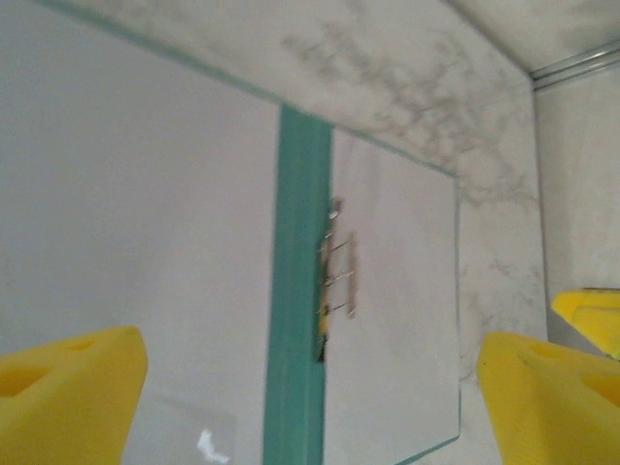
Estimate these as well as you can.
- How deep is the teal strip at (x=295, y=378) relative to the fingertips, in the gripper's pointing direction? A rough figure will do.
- The along-axis distance from the fingertips to the teal strip at (x=295, y=378) works out to 0.12 metres.
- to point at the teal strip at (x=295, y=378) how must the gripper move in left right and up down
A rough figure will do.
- The horizontal and vertical correction to target the teal strip at (x=295, y=378) is 0.01 metres to the left and 0.16 metres down.
